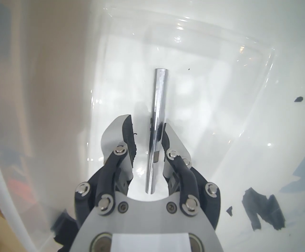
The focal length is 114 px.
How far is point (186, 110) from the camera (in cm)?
12.2
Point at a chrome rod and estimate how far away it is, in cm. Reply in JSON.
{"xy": [158, 100], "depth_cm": 12.0}
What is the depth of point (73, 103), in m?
0.122
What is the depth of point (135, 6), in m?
0.100
